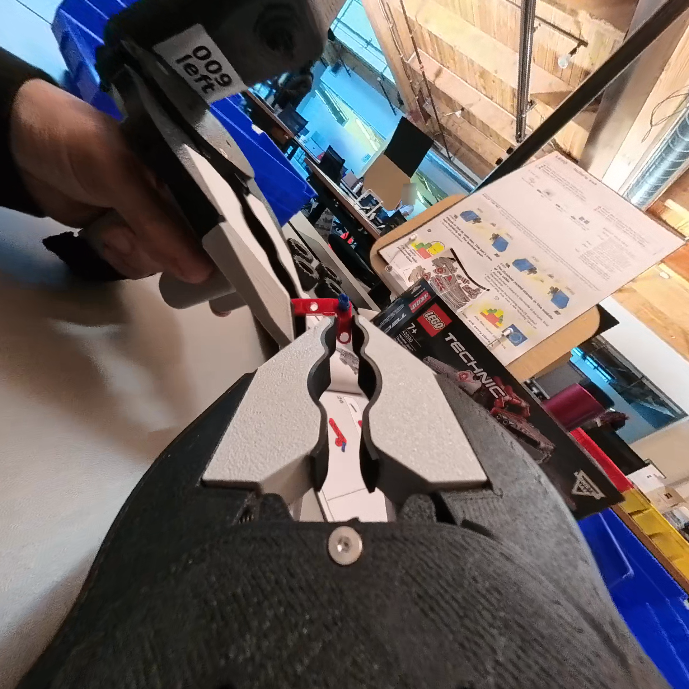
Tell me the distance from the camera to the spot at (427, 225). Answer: 53.4 cm
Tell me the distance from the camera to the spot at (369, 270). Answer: 248.7 cm
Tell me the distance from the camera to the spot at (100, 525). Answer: 11.4 cm
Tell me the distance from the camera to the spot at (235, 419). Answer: 7.8 cm
